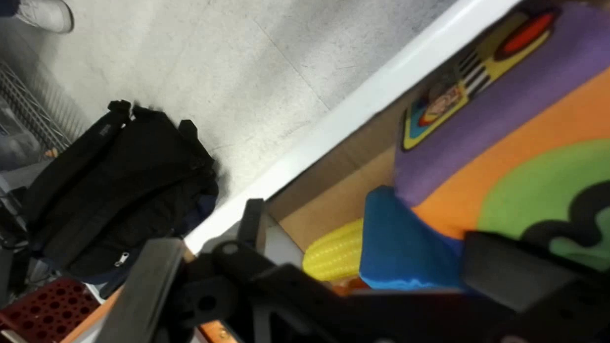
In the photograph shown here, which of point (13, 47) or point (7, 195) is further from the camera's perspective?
point (13, 47)

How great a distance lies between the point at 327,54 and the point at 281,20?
4.70 inches

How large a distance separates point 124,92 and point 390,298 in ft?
3.730

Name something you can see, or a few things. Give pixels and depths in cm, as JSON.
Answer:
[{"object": "ridged yellow corn cob toy", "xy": [333, 250], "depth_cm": 23.3}]

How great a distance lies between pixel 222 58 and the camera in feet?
2.776

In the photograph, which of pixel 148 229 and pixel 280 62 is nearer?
pixel 280 62

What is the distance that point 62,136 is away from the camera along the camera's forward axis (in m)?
1.168

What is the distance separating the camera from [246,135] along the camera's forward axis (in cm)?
90.9

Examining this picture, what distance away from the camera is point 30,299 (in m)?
0.950

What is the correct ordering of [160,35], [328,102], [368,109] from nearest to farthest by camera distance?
[368,109], [328,102], [160,35]

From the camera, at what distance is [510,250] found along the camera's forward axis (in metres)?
0.120

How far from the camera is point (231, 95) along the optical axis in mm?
879

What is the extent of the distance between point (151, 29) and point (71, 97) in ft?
1.502

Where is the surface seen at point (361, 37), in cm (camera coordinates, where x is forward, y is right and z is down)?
(67.7, 10.6, -25.0)

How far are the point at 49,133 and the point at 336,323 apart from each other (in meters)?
1.356

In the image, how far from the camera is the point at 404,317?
0.278 ft

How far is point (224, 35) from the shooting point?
2.691ft

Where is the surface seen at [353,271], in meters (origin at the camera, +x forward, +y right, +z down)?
(0.226, 0.031, 0.063)
